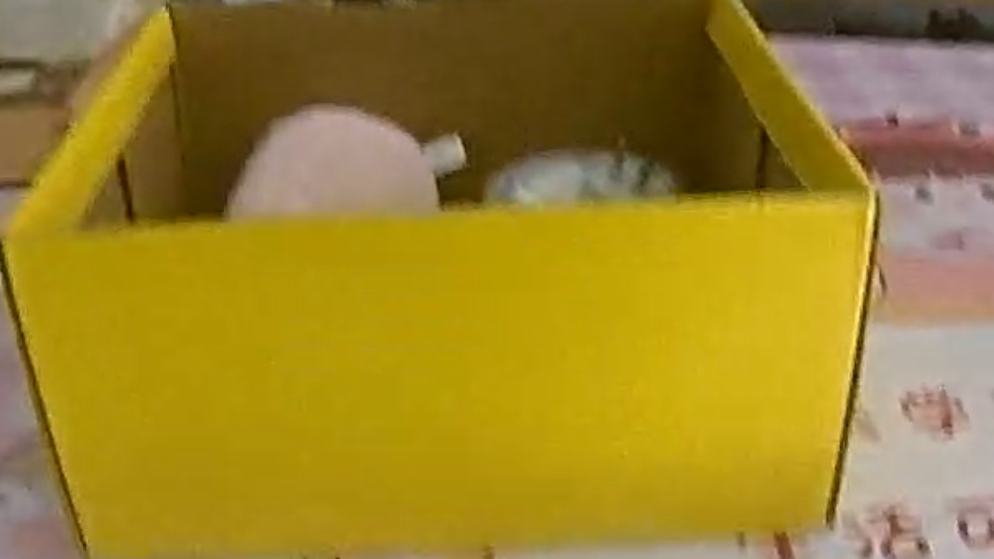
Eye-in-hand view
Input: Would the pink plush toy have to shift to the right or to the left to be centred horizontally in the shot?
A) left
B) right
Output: B) right
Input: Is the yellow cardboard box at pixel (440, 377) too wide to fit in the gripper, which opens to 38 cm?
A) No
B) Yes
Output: A) No
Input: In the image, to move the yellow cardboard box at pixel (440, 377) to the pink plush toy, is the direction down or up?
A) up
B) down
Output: A) up
